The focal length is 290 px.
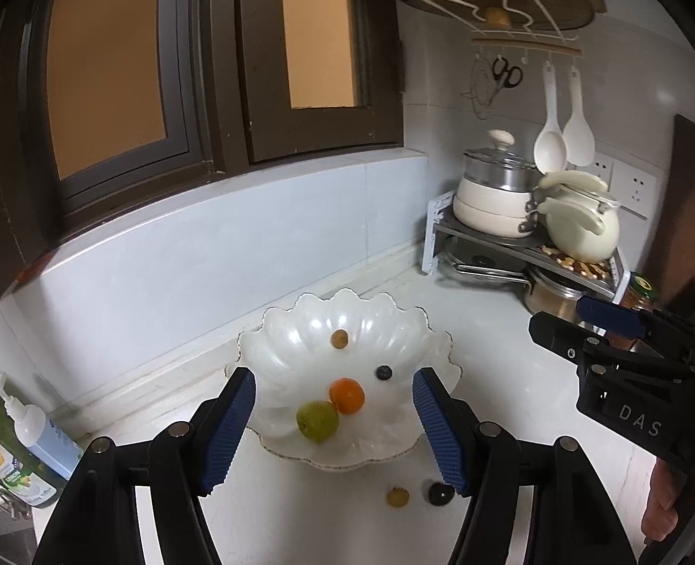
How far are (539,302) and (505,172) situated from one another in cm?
24.7

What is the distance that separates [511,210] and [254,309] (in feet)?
1.519

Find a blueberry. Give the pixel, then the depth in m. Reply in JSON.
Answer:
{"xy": [384, 373], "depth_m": 0.377}

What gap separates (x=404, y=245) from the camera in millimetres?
626

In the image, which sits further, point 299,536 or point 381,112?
point 381,112

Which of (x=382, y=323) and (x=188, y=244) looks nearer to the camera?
(x=188, y=244)

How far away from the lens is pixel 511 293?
1.829 feet

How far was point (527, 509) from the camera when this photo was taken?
0.204 meters

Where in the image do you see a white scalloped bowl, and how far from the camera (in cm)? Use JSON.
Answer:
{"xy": [285, 349], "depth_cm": 41.1}

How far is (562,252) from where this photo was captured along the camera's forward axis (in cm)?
42.9

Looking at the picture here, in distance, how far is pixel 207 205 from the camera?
321 mm

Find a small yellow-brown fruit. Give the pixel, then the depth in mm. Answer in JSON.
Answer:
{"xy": [340, 338], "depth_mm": 426}

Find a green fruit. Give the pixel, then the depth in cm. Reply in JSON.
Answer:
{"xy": [317, 421], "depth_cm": 28.7}

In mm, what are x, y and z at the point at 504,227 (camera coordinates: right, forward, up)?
(278, 457, 99)

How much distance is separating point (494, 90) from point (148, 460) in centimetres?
66.6

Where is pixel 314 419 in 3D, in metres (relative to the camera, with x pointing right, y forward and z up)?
(-0.035, 0.287, -0.147)

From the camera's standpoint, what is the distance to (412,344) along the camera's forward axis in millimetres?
398

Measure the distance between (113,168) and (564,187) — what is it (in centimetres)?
73.6

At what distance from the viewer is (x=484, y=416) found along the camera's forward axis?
12.79 inches

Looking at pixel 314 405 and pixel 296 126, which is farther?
pixel 296 126

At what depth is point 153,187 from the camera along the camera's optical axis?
0.351 meters
